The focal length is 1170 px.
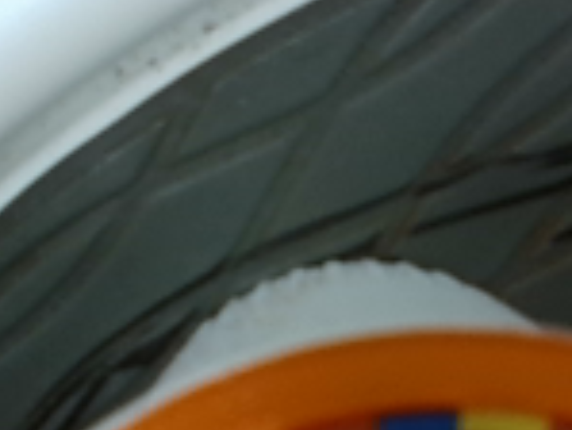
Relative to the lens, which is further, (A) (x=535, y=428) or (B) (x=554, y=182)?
(B) (x=554, y=182)

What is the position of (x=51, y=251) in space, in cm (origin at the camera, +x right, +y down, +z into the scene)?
(-1.9, 0.3, 9.4)

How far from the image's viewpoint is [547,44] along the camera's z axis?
9.0cm

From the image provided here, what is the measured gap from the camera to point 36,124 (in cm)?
8.8

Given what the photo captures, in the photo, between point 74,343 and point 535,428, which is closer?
point 535,428

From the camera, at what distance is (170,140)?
9.2 cm

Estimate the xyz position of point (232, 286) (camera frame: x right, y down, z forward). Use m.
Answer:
(-0.004, 0.006, 0.095)

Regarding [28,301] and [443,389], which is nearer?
[443,389]

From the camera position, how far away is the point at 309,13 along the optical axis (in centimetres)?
9.0

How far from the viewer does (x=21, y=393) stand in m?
0.097

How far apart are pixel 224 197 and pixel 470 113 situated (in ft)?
0.066

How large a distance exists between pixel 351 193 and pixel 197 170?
1.2cm

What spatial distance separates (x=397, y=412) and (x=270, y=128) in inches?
1.78

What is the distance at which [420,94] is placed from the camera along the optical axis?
3.60 inches

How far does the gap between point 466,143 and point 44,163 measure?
3.3 cm

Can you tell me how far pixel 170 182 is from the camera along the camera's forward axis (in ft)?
0.305

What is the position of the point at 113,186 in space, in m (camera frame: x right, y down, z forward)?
(-0.014, -0.002, 0.093)

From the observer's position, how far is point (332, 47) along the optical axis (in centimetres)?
9.1

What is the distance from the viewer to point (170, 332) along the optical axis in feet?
0.315
